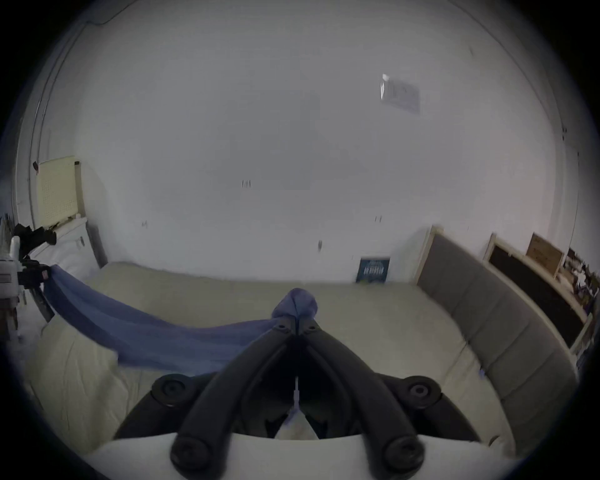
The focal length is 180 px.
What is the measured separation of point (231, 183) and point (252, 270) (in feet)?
1.39

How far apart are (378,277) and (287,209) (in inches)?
23.84

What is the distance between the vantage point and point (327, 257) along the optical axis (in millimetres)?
842

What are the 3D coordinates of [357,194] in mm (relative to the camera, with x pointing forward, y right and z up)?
(732, 247, 198)

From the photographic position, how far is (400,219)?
775 mm

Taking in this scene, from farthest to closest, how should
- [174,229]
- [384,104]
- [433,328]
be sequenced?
[174,229]
[384,104]
[433,328]

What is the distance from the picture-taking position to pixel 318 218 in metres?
0.77

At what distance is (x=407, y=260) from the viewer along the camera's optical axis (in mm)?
863

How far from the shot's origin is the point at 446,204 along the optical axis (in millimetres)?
744

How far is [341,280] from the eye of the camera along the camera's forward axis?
34.96 inches

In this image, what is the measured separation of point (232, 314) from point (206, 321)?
0.343 feet

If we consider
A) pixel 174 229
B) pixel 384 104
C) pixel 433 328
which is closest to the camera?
pixel 433 328

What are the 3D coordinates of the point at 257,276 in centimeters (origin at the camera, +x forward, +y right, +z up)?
(87.0, -21.8, -18.2)

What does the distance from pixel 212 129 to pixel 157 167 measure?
1.139 feet

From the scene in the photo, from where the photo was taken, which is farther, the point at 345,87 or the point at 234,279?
the point at 234,279

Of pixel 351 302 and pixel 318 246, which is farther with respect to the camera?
pixel 318 246

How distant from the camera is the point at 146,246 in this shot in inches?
31.43

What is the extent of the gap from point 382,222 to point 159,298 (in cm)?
109.3

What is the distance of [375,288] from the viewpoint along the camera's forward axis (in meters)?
0.82

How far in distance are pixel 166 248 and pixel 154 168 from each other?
0.43 m

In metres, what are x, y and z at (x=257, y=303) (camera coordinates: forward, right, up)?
(0.683, -0.176, -0.256)

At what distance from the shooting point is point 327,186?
2.352 feet

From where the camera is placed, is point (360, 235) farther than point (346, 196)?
Yes
